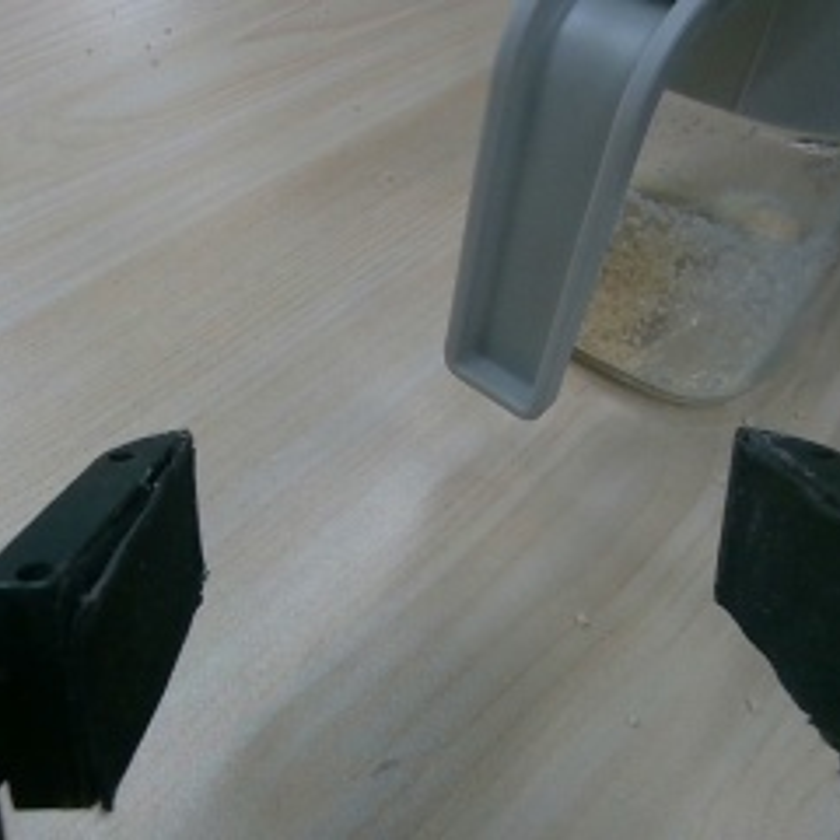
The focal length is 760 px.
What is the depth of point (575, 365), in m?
0.178
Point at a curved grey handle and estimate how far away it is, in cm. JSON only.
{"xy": [586, 47], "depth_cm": 9.9}
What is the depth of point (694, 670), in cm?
13.5
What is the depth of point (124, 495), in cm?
7.9
